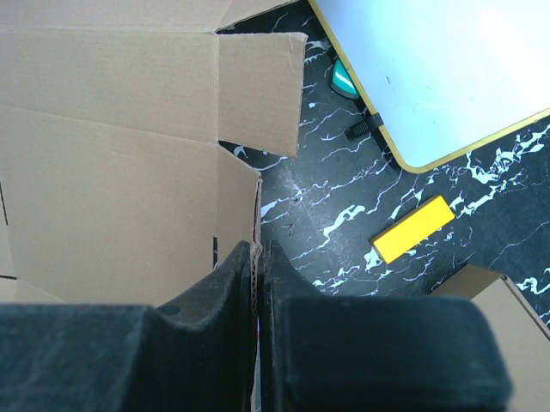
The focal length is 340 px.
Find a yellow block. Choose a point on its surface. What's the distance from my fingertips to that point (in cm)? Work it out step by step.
Where the fingertips would meet: at (257, 247), depth: about 14.9 cm
Yellow block: at (412, 228), depth: about 35.2 cm
Ahead = object depth - fingertip depth = 35.2 - 14.9 = 20.3 cm
Right of the fingertips: about 15.1 cm
Down from the fingertips: about 0.4 cm
Total distance = sqrt(ahead^2 + right^2 + down^2) = sqrt(20.3^2 + 15.1^2 + 0.4^2) = 25.3 cm
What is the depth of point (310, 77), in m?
0.358
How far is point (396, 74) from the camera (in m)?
0.314
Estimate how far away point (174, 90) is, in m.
0.198
